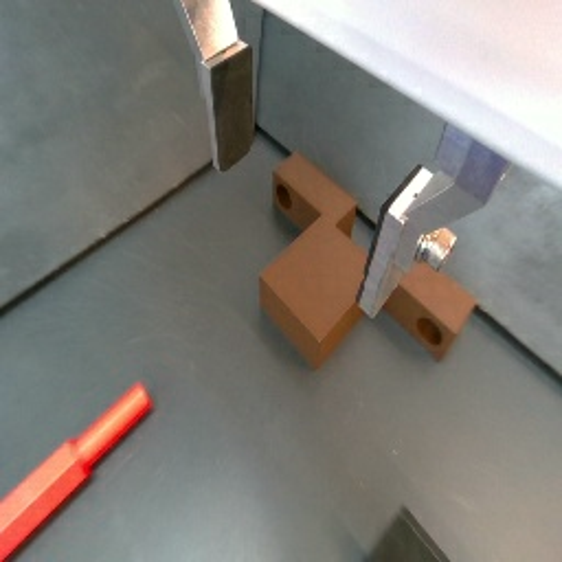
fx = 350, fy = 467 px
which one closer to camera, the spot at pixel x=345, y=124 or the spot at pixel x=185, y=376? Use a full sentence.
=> Comparing the spot at pixel x=345, y=124 and the spot at pixel x=185, y=376, the smaller distance from the camera belongs to the spot at pixel x=185, y=376.
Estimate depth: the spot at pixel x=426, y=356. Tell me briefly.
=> The spot at pixel x=426, y=356 sits 25.4 centimeters from the camera.
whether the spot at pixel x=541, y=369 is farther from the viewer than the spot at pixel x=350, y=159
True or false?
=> false
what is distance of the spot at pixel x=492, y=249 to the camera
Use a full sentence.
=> The image puts the spot at pixel x=492, y=249 at a depth of 26.3 centimeters.
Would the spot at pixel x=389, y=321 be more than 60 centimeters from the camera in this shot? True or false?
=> false
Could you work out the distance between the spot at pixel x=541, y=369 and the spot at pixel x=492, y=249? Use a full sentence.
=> Measured point to point, the spot at pixel x=541, y=369 and the spot at pixel x=492, y=249 are 7.4 centimeters apart.
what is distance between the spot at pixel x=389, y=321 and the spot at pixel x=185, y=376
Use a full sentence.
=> The distance of the spot at pixel x=389, y=321 from the spot at pixel x=185, y=376 is about 15.8 centimeters.
